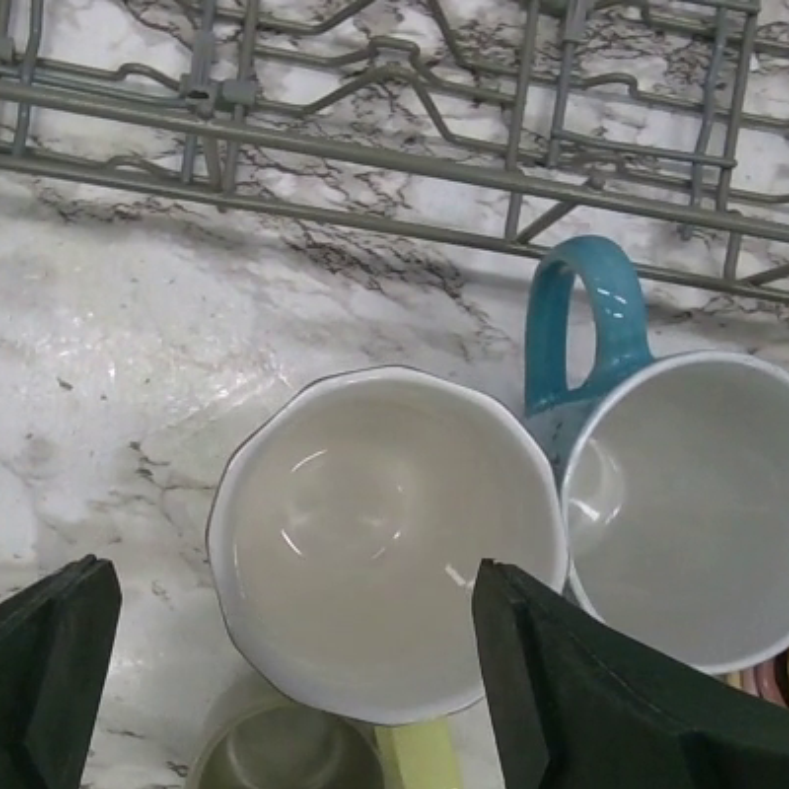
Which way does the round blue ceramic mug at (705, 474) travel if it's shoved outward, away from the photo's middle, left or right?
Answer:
right
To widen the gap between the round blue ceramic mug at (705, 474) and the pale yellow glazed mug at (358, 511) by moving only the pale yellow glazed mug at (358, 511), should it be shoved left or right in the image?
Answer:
left
